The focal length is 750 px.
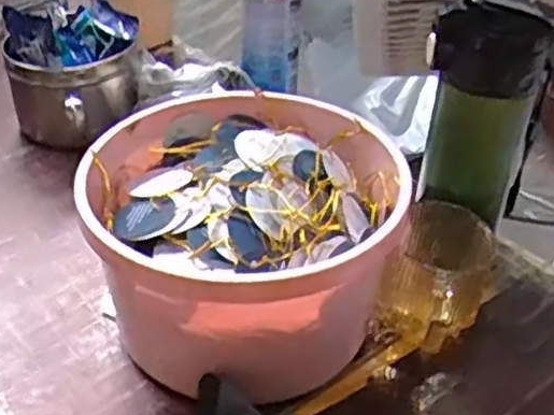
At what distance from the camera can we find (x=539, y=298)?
61.9 cm

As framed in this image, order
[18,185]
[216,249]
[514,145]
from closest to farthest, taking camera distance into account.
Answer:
1. [216,249]
2. [514,145]
3. [18,185]

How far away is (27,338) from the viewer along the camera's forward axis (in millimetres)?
565

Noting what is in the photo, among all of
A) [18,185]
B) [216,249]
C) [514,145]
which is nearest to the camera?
[216,249]

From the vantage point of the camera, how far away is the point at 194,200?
20.09 inches

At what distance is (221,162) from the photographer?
548 mm

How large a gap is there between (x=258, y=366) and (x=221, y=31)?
2.568 ft

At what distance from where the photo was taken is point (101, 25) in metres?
0.788

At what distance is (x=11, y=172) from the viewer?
0.746 metres

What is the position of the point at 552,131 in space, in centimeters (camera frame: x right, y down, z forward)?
(76.6, -21.0, 213.2)

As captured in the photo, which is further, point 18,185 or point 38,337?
point 18,185

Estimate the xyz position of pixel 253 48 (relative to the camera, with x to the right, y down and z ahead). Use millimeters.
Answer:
(-26, -171, 818)

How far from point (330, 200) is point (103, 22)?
403 mm

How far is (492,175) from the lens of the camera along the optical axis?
0.561 m

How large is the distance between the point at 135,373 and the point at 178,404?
4.2cm

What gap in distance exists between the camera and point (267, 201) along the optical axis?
49.7 centimetres

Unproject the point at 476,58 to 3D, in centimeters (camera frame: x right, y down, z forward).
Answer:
(13.2, -9.9, 50.7)

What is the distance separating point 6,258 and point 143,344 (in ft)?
0.663

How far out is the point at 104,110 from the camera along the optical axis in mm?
783

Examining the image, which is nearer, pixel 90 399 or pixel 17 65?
pixel 90 399

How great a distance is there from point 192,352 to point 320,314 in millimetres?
92

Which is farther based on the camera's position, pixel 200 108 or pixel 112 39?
pixel 112 39

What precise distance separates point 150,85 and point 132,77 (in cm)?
1.9
